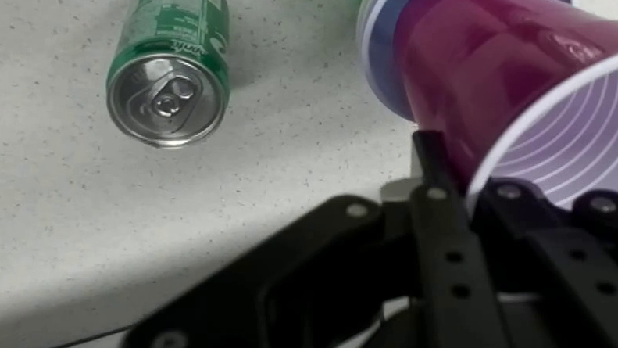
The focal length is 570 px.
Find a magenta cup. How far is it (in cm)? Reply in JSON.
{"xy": [548, 97], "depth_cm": 12.6}
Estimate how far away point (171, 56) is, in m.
0.259
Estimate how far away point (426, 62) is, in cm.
18.4
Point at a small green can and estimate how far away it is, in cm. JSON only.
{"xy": [166, 80], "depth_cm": 26.5}
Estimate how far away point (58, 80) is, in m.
0.376
